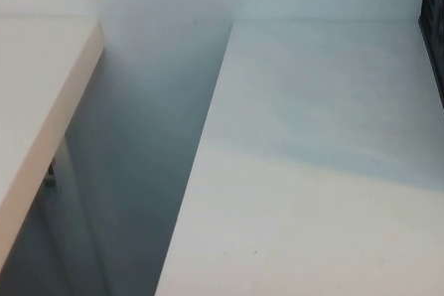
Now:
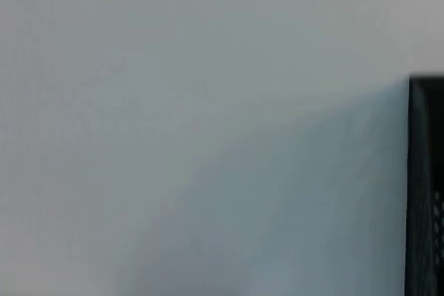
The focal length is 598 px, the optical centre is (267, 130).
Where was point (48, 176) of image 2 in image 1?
out of view
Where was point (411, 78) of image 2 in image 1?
out of view
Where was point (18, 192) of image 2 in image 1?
out of view
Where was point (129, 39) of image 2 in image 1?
out of view
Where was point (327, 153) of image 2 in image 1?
out of view
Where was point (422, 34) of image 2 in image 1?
out of view
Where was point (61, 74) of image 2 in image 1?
out of view
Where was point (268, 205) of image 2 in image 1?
out of view
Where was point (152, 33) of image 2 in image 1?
out of view
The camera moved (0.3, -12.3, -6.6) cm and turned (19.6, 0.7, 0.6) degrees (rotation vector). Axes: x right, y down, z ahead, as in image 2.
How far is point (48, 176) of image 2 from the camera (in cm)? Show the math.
Match in image 1: out of view, so can't triangulate
Estimated depth ≈ 65.9 cm
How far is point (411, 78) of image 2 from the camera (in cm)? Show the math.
Match in image 1: out of view, so can't triangulate
Estimated depth ≈ 60.4 cm
